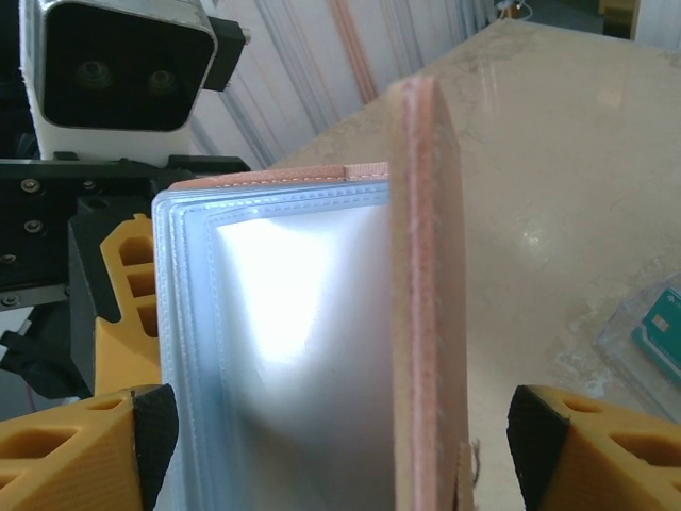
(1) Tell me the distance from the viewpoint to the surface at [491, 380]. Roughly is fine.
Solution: about 14 in
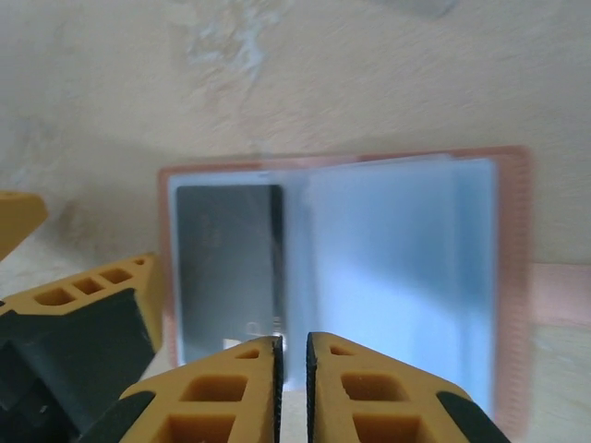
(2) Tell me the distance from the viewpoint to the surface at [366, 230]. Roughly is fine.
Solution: about 6 in
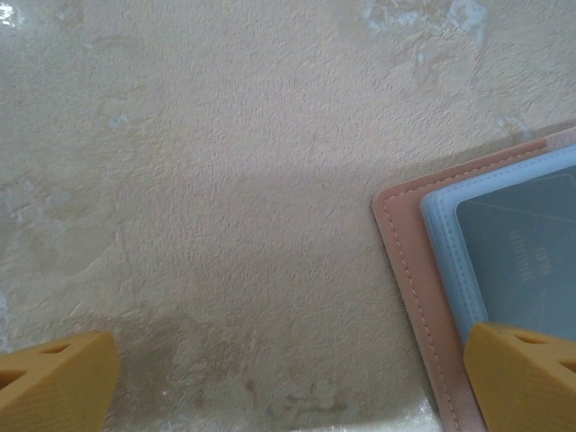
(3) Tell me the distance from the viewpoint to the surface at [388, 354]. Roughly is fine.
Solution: about 4 in
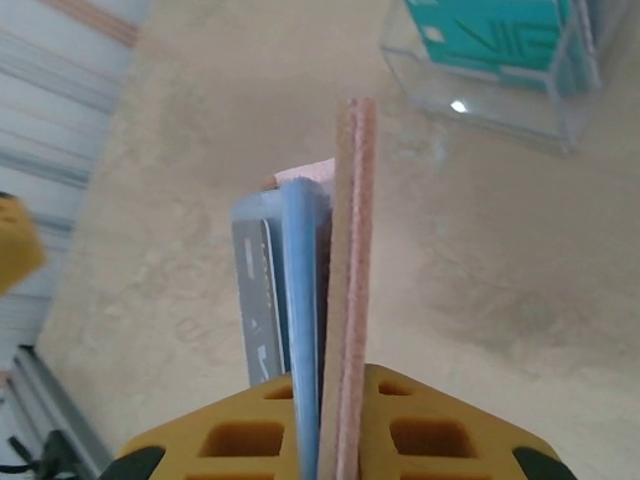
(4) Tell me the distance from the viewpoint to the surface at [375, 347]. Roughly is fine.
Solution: about 11 in
